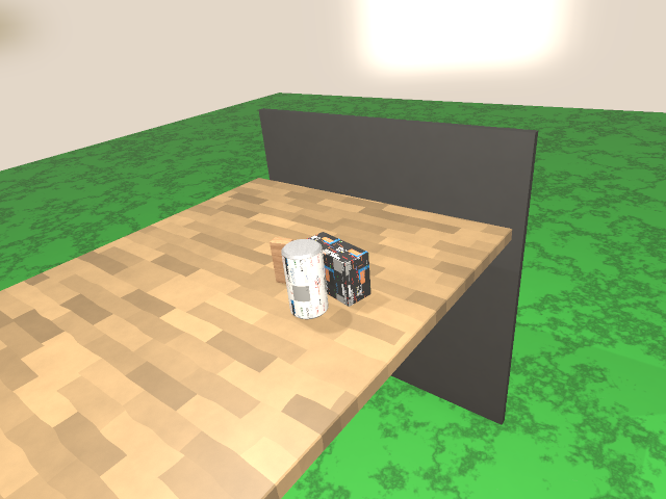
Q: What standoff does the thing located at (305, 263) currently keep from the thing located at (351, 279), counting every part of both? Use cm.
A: 1.7cm
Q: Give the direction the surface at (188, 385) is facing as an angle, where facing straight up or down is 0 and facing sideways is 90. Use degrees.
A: 0°
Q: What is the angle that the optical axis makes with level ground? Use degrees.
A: 28°
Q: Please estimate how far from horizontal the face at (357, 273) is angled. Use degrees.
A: 90°
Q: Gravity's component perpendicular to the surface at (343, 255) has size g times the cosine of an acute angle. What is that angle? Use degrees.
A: 1°
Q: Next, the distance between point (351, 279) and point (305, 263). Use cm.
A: 9.7cm
